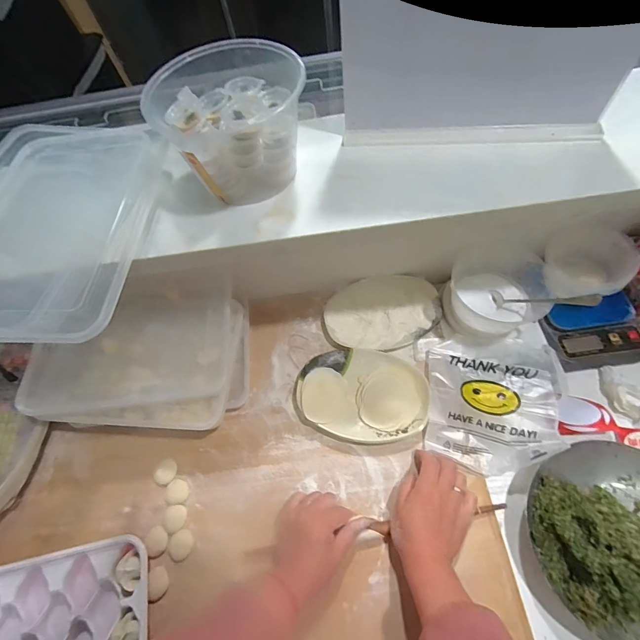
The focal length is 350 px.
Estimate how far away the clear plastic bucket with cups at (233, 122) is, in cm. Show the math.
Opposite edges: (228, 39), (228, 205)
Real size ≈ 19.0 cm
Size in pixels = 205 - 39 = 166 px
Depth = focal length × real size / size in pixels = 350 × 19.0 / 166 = 40.1 cm
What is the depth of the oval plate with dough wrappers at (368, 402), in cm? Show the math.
Opposite edges: (292, 396), (429, 396)
Real size ≈ 21.0 cm
Size in pixels = 429 - 292 = 137 px
Depth = focal length × real size / size in pixels = 350 × 21.0 / 137 = 53.6 cm
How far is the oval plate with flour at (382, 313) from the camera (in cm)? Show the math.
Opposite edges: (322, 324), (441, 307)
Real size ≈ 20.9 cm
Size in pixels = √((441 - 322)² + (324 - 307)²) = 120 px
Depth = focal length × real size / size in pixels = 350 × 20.9 / 120 = 61.0 cm
